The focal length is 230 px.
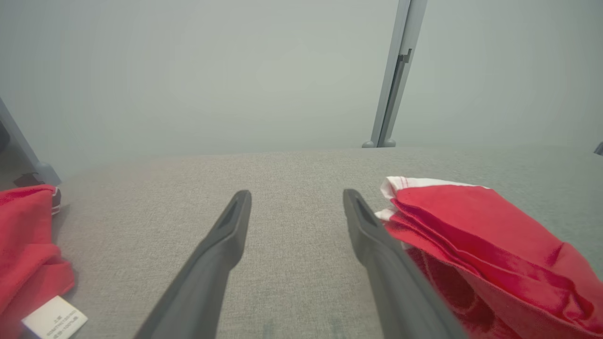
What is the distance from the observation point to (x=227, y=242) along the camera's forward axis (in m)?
0.08

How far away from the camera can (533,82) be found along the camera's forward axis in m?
0.69

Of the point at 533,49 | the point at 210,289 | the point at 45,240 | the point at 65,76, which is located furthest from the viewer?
the point at 533,49

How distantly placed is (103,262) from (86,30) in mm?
554

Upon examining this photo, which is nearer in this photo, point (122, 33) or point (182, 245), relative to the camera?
point (182, 245)

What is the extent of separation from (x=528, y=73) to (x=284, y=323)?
968 mm

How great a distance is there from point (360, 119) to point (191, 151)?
20.03 inches

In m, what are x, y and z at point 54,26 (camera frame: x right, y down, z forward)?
(-0.528, -0.329, 0.456)

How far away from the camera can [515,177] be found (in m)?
0.34

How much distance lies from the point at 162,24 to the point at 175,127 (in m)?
0.24

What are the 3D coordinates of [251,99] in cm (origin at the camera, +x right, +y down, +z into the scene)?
(-13.2, -21.4, 61.2)

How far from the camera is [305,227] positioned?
24.7 centimetres

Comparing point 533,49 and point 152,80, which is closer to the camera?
point 152,80

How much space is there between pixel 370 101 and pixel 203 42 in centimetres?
46.0

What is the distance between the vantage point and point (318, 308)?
18.0 cm

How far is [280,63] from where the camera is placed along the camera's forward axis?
575mm

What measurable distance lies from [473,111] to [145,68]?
0.94 meters

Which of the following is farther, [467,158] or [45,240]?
[467,158]

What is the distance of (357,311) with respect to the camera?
0.583 ft

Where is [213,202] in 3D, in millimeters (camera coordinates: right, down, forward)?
(-107, 28, 282)

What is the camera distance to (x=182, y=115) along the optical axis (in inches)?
23.94

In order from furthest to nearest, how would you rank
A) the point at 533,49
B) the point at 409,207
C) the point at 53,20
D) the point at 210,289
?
the point at 533,49 > the point at 53,20 > the point at 409,207 > the point at 210,289

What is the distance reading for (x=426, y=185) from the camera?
201 millimetres
